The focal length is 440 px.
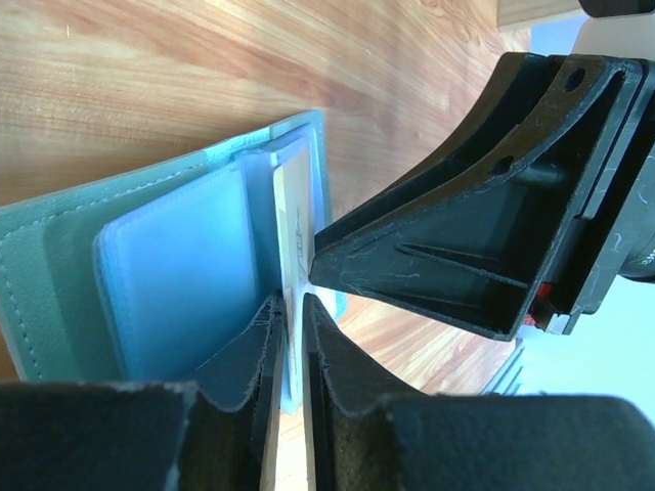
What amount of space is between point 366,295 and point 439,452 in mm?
146

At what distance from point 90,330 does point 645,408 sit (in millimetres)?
783

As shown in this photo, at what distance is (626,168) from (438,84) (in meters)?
0.220

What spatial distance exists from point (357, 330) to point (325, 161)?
0.336ft

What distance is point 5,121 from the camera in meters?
0.100

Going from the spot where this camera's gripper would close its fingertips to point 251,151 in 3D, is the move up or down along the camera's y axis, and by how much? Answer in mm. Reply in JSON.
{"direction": "up", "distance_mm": 48}

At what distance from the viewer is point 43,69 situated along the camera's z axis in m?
0.107

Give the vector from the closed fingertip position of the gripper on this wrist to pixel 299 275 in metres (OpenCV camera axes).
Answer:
(0.002, -0.008, 0.005)

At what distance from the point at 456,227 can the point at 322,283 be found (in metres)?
0.055

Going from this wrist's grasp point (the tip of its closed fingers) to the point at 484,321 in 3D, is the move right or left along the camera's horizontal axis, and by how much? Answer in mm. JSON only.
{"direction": "right", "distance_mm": 72}

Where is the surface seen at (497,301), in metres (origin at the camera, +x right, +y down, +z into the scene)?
(0.065, 0.021, 0.174)

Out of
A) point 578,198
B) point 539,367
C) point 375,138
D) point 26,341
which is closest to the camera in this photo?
point 26,341

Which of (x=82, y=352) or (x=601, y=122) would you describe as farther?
(x=601, y=122)

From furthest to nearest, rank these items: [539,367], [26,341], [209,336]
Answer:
[539,367]
[209,336]
[26,341]

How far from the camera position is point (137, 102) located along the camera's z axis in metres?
0.130

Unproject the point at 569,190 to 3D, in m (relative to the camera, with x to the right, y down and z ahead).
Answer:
(0.077, -0.018, 0.147)

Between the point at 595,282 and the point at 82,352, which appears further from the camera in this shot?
the point at 595,282

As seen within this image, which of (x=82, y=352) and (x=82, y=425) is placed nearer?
(x=82, y=425)

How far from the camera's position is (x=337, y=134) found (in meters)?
0.226

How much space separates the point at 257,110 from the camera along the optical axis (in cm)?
17.5

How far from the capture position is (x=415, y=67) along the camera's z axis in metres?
0.305

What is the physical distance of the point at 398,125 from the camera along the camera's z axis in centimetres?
28.9

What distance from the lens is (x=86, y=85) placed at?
11.7 cm

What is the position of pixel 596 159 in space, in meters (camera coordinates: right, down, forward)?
(0.083, -0.027, 0.142)

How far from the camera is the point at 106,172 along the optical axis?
0.123 m

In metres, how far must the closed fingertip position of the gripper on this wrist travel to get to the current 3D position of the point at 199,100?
0.076

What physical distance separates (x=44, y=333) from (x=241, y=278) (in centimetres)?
5.6
